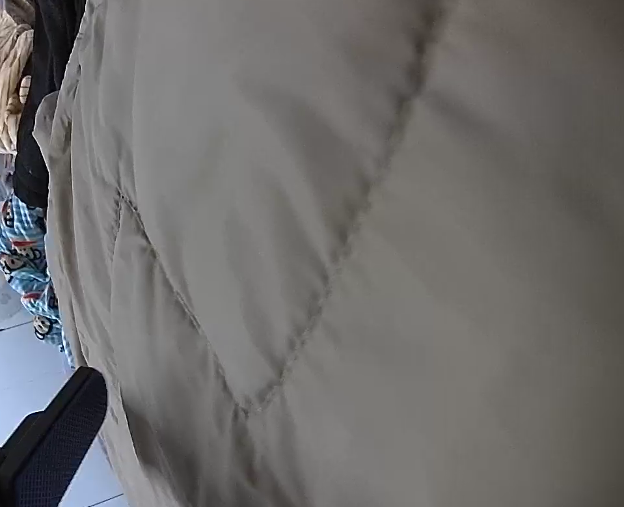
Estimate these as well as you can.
<question>Camera-to-spot at pixel (x=30, y=14) range?
A. 0.6 metres
B. 0.9 metres
C. 0.4 metres
D. 1.3 metres</question>
<answer>A.</answer>
<question>Need the closer of the spot at pixel (x=56, y=352) and the spot at pixel (x=19, y=390) to the camera.
A. the spot at pixel (x=19, y=390)
B. the spot at pixel (x=56, y=352)</question>
<answer>A.</answer>
<question>how much farther is the spot at pixel (x=47, y=345) compared to the spot at pixel (x=64, y=34)
A. 3.1 metres
B. 1.5 metres
C. 6.3 metres</question>
<answer>B.</answer>
<question>Estimate depth: the spot at pixel (x=43, y=366).
A. 2.6 metres
B. 3.8 metres
C. 1.8 metres</question>
<answer>C.</answer>
<question>Measure the spot at pixel (x=43, y=366) to the spot at pixel (x=19, y=390), straight line.
A. 0.2 metres
B. 0.1 metres</question>
<answer>A.</answer>
<question>Give me the direct distance from the spot at pixel (x=11, y=282) to the spot at pixel (x=56, y=352).
A. 5.1 metres
B. 9.5 metres
C. 2.8 metres
D. 1.5 metres</question>
<answer>D.</answer>
<question>From where this photo was taken, how far away is the spot at pixel (x=11, y=282)?
A. 1.3 metres
B. 2.7 metres
C. 0.7 metres
D. 0.3 metres</question>
<answer>C.</answer>
